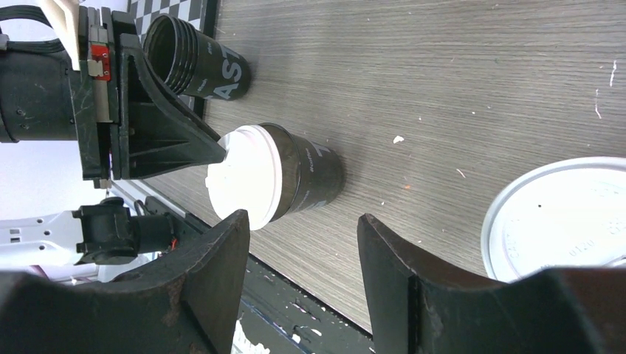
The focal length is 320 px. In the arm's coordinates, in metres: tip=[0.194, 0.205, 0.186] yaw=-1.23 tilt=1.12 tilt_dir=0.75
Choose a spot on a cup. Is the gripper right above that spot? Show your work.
Cup: pixel (279, 175)
Spot straight below the gripper: (429, 215)
Error right in the picture ≈ -0.076 m
Error up in the picture ≈ 0.031 m
Picture right, in the arm's axes = (cos(yaw), sin(yaw)) = (cos(-1.23), sin(-1.23)) = (0.334, -0.942)
Picture up, in the arm's axes = (-sin(yaw), cos(yaw)) = (0.942, 0.334)
Move = error right × picture right + error up × picture up = -0.076 × (0.334, -0.942) + 0.031 × (0.942, 0.334) = (0.004, 0.082) m
Goal = tip + move = (0.194, 0.205) + (0.004, 0.082) = (0.198, 0.287) m
Length of the move = √(0.004² + 0.082²) = 0.082 m
Lined up (within 0.02 m)? 0.082 ≥ 0.02, so no
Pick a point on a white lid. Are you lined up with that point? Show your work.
White lid: pixel (244, 180)
Spot straight below the gripper: (429, 215)
Error right in the picture ≈ -0.110 m
Error up in the picture ≈ 0.030 m
Picture right, in the arm's axes = (cos(yaw), sin(yaw)) = (cos(-1.23), sin(-1.23)) = (0.334, -0.942)
Picture up, in the arm's axes = (-sin(yaw), cos(yaw)) = (0.942, 0.334)
Move = error right × picture right + error up × picture up = -0.110 × (0.334, -0.942) + 0.030 × (0.942, 0.334) = (-0.008, 0.114) m
Goal = tip + move = (0.194, 0.205) + (-0.008, 0.114) = (0.186, 0.319) m
Length of the move = √((-0.008)² + 0.114²) = 0.114 m
Lined up (within 0.02 m)? 0.114 ≥ 0.02, so no
